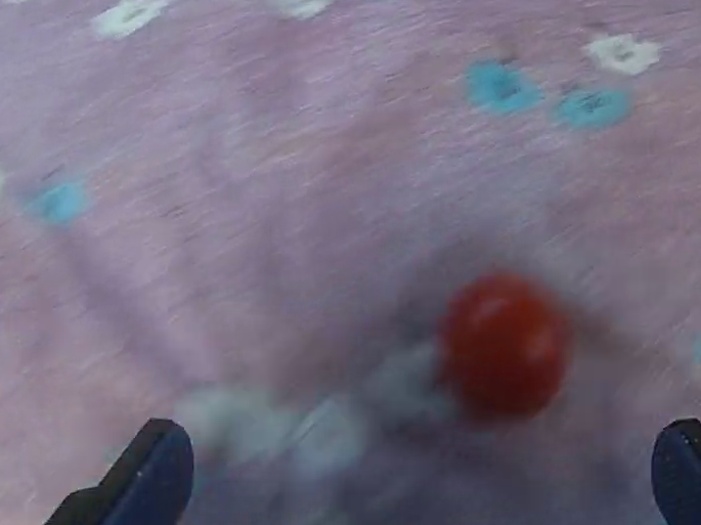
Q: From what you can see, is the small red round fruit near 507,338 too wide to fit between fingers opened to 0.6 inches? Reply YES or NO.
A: YES
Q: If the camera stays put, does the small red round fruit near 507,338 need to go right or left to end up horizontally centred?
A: left
